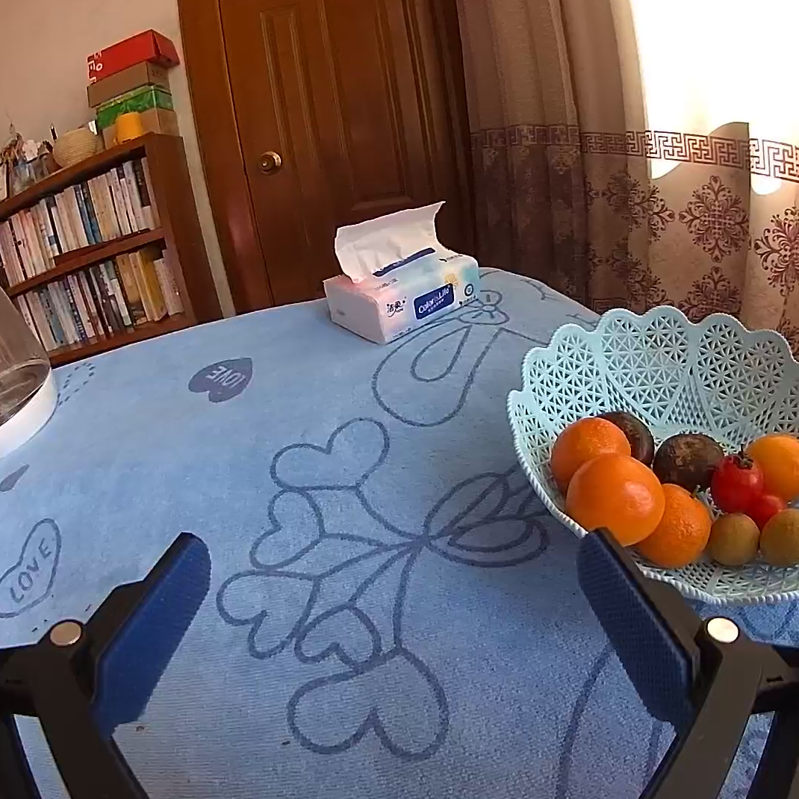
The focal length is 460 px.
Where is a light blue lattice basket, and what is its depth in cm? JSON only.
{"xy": [723, 380], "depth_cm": 24.7}
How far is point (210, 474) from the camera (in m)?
0.276
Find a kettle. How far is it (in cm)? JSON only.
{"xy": [1, 353], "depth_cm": 32.0}
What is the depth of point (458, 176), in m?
1.260
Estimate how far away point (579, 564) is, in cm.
10.6
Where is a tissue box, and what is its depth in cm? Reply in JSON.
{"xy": [425, 286], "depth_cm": 40.3}
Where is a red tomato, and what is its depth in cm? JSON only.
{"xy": [735, 485], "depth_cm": 16.7}
